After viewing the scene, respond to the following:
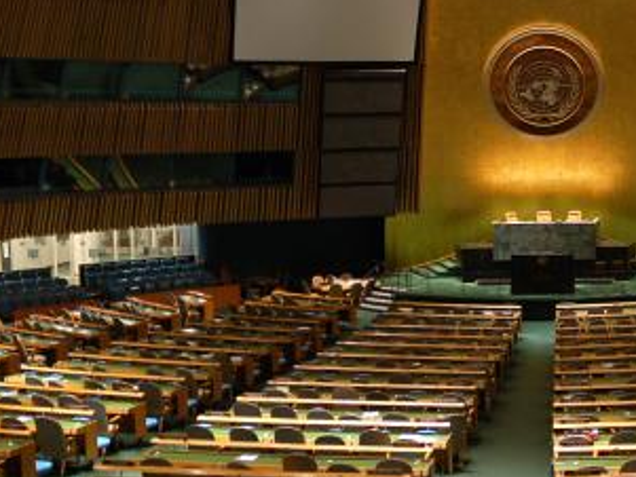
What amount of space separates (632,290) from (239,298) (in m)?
9.13

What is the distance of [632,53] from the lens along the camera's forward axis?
31096mm

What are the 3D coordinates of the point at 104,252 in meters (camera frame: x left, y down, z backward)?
(5.27, 0.34, -34.80)

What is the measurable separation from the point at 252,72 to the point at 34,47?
5044 mm

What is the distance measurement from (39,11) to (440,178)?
11995 millimetres

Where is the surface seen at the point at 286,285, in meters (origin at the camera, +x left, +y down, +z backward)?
(0.68, 1.11, -31.31)

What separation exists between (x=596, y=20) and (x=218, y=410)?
16506 mm

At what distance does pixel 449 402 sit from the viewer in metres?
15.5

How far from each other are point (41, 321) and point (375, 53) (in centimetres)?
831

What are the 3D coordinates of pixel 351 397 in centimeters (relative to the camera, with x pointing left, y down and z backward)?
(-43, 193, -1617)

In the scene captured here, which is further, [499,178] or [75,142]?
[499,178]

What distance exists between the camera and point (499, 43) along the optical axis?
31.4 m

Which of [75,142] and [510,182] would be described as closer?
[75,142]

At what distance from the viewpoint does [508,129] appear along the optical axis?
32115 mm

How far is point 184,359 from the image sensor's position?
757 inches

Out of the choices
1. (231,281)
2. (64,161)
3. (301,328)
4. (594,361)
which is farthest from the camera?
(231,281)

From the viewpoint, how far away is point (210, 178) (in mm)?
28342

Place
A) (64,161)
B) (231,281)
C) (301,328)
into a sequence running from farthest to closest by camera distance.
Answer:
1. (231,281)
2. (64,161)
3. (301,328)

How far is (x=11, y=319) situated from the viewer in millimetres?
26912

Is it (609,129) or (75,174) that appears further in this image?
(609,129)

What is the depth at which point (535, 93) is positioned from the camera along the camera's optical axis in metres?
31.6

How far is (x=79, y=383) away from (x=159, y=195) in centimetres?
1013

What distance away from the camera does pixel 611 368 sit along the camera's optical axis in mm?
17112
